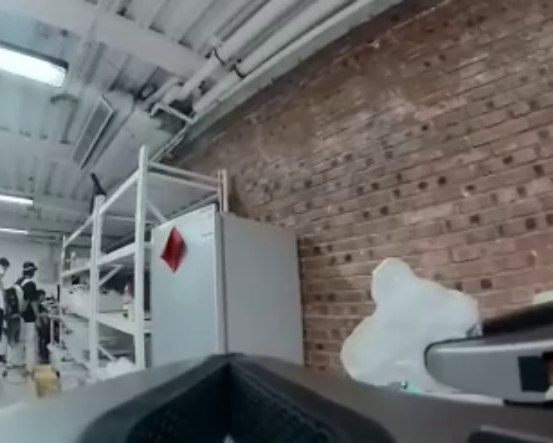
> Can you tell how far the surface at column 456, row 135 is from the camera? (in m) Number only.
1.01
> So how far away from us is the surface at column 2, row 398 in this picture? (in m) Number only.
1.42
> The surface at column 2, row 398 and the surface at column 456, row 135: distance? (in m) Number only.
3.78
